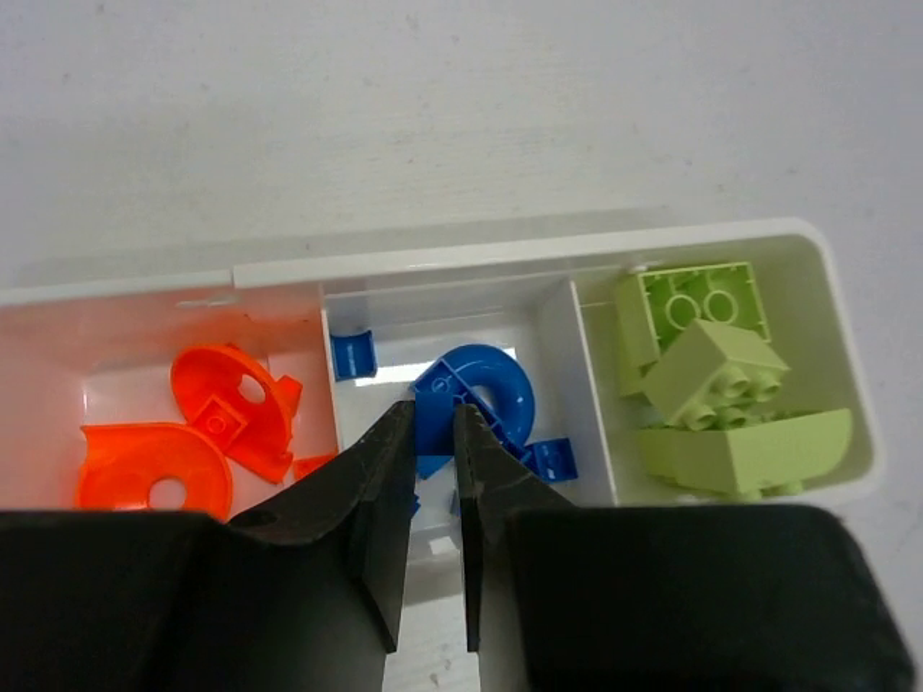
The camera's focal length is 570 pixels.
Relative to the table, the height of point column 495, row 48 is 0 mm.
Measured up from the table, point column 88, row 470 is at 20 mm.
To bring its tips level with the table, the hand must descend 73 mm.
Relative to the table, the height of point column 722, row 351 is 73 mm.
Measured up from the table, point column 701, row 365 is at 66 mm.
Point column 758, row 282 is 41 mm above the table.
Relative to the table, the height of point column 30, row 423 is 29 mm.
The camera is 222 mm above the table.
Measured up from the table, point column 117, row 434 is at 19 mm.
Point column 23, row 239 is 0 mm above the table.
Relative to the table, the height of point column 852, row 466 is 59 mm.
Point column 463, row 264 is 62 mm above the table.
